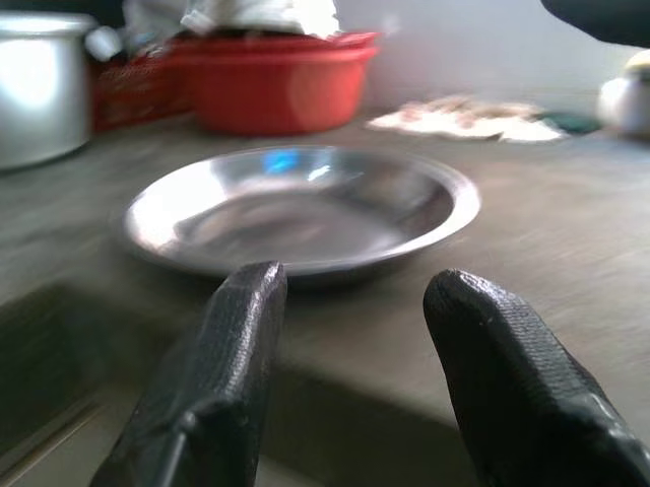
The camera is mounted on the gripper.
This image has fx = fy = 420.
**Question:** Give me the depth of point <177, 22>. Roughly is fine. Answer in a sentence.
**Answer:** The distance between the camera and point <177, 22> comes out to 0.42 meters.

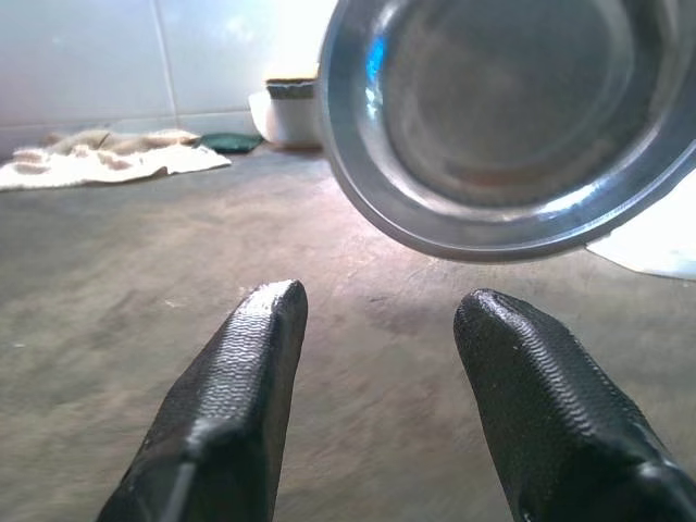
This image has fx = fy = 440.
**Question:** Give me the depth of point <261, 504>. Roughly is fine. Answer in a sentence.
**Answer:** The distance between the camera and point <261, 504> comes out to 0.07 meters.

